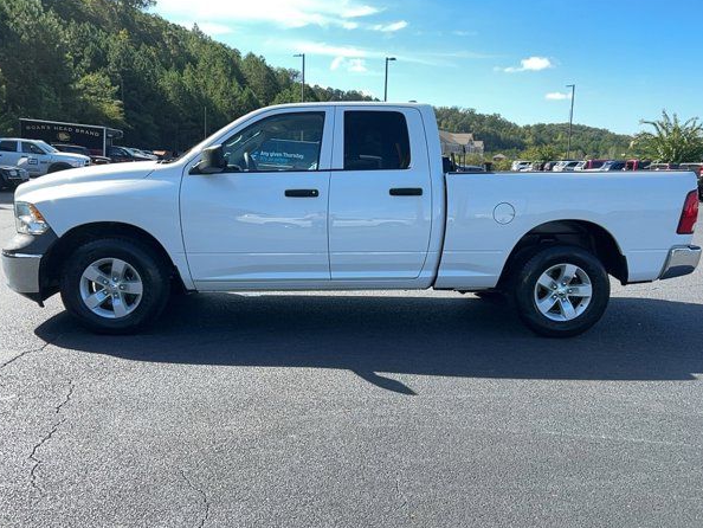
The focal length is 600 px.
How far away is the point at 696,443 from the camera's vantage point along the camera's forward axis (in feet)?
12.0

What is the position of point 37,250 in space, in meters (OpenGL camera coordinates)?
(-2.68, 0.12, -5.07)

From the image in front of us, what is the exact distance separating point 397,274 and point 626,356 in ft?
6.81

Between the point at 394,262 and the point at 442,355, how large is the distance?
3.02ft

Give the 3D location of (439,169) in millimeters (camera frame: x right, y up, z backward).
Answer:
(779, 832, -5296)

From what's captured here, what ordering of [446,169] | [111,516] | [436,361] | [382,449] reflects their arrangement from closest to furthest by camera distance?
[111,516], [382,449], [436,361], [446,169]

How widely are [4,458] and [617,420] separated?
12.1 ft

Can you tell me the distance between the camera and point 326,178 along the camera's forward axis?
5.19 meters

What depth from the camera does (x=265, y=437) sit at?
141 inches

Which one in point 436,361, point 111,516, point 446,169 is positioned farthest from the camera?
point 446,169

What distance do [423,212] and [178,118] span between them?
65503 millimetres

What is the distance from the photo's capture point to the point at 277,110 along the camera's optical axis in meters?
5.31

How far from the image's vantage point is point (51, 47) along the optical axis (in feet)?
137

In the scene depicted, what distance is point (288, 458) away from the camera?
3.34 metres

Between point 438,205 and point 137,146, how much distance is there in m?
59.6

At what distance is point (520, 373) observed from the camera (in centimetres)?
472

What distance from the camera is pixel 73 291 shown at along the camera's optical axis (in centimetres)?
520

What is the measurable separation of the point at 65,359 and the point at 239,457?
2191 mm

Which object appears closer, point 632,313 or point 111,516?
point 111,516

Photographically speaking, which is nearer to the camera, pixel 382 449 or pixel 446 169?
pixel 382 449

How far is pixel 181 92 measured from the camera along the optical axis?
66.4 meters

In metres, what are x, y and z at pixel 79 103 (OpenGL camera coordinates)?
(-20.31, 12.00, -44.32)
